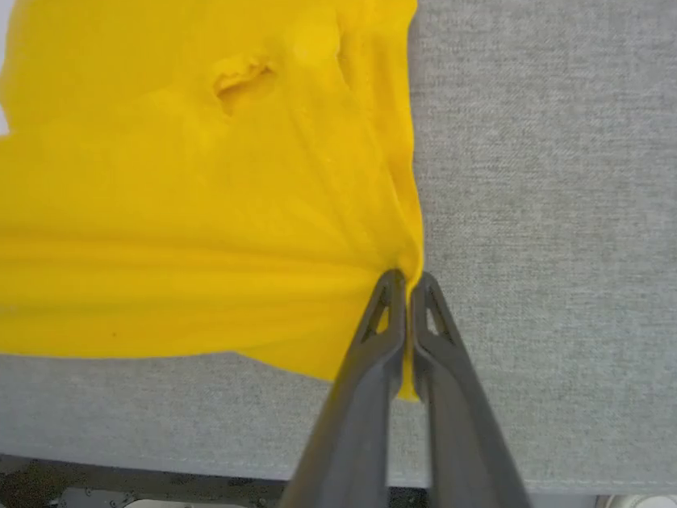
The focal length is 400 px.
What's the as-the-crow-flies distance from point (x=35, y=295) to the garment at pixel (x=141, y=238)? I get 4.9 cm.
Measure how far point (x=91, y=229) and point (x=73, y=86) are from each other. Just about 4.8 cm.
Find the distance between point (x=651, y=271) and point (x=126, y=105). Best guess: 16.9 cm.
